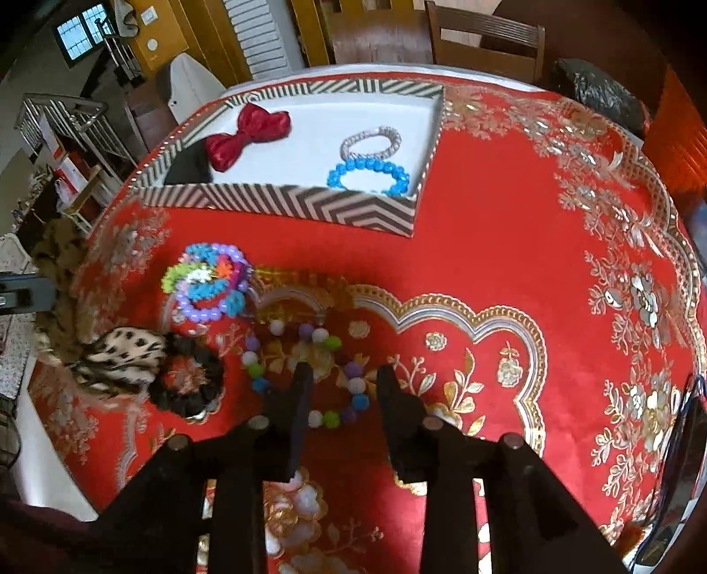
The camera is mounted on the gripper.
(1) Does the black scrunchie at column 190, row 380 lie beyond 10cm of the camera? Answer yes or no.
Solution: yes
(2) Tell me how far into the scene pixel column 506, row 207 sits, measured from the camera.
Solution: 17.8cm
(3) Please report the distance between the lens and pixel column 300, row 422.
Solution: 8.6cm
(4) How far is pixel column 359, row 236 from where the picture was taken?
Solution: 18.6cm
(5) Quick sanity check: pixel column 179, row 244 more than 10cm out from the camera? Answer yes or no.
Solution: yes
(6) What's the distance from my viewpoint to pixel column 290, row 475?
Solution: 6.6cm
